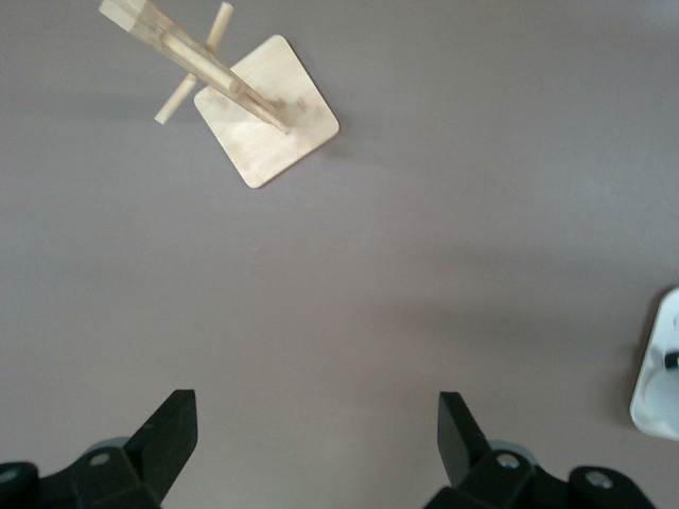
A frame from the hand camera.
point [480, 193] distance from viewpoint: 585 mm.
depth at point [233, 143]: 599 mm.
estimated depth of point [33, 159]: 644 mm.
